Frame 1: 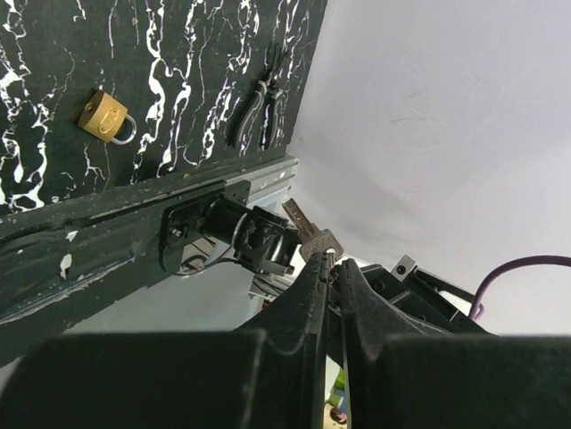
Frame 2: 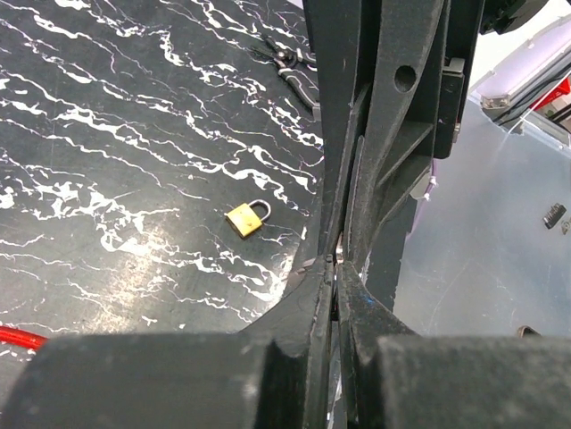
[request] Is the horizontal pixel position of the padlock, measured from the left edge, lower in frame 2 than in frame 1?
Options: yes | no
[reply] no
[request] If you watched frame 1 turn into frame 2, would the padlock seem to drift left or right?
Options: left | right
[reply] right
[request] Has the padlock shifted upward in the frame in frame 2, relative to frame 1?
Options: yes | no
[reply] no
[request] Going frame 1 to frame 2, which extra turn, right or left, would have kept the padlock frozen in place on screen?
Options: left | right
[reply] right
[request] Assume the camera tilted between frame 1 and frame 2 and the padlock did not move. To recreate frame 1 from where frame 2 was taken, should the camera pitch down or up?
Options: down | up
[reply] down
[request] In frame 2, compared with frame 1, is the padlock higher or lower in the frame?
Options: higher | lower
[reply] lower
